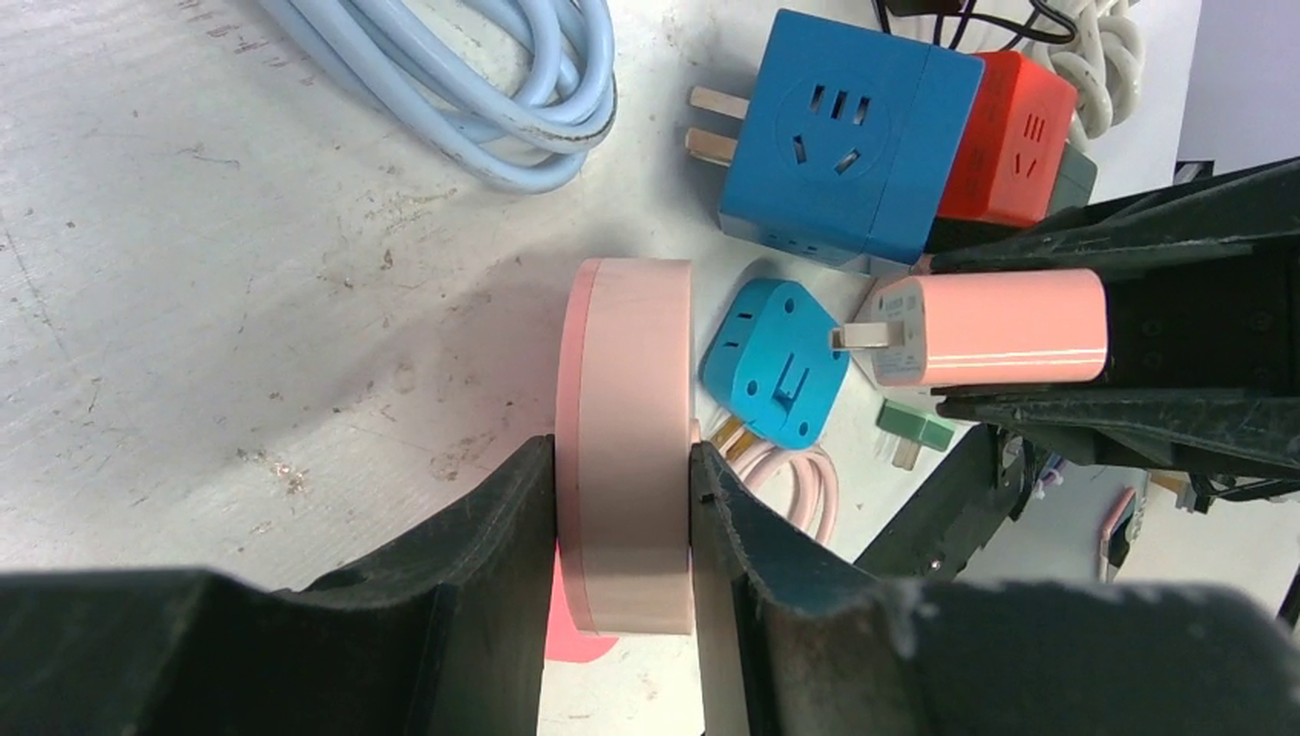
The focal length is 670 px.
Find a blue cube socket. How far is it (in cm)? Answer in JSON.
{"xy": [863, 92], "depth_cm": 18.1}
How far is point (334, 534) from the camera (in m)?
0.185
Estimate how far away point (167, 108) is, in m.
0.135
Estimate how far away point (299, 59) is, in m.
0.147
